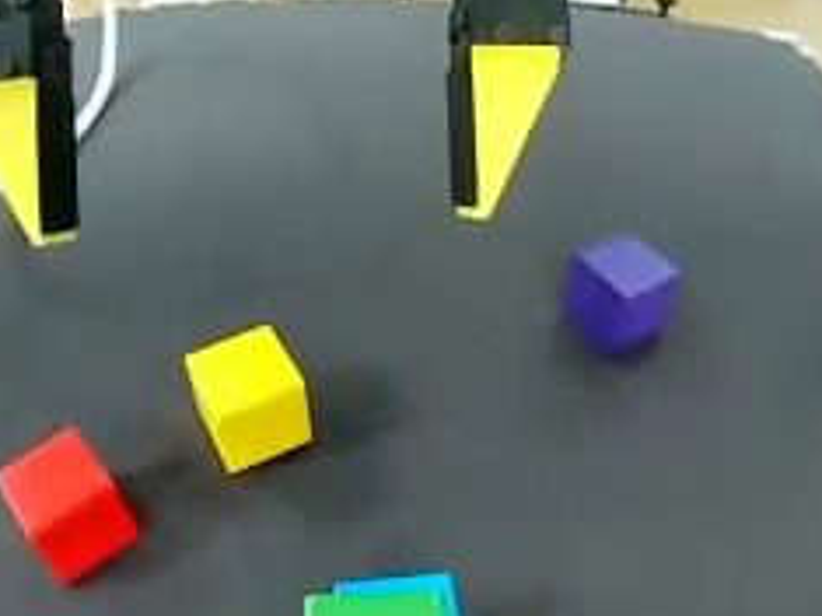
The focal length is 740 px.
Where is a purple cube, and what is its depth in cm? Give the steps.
Position in the image: (624, 285)
Edge pixels: (581, 331), (655, 257)
Size in the image = √((655 − 581)² + (331 − 257)²) = 105 px
Actual size ≈ 4.0 cm
Distance from the camera = focal length × actual size / size in the image = 740 × 4.0 / 105 = 28.2 cm
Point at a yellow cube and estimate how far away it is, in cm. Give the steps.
Position in the image: (250, 393)
Edge pixels: (230, 341), (275, 455)
Size in the image = √((275 − 230)² + (455 − 341)²) = 123 px
Actual size ≈ 4.0 cm
Distance from the camera = focal length × actual size / size in the image = 740 × 4.0 / 123 = 24.1 cm
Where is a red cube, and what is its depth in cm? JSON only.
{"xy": [71, 512], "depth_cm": 19.2}
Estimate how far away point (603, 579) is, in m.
0.215
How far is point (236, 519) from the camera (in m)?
0.226
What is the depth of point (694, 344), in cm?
28.2
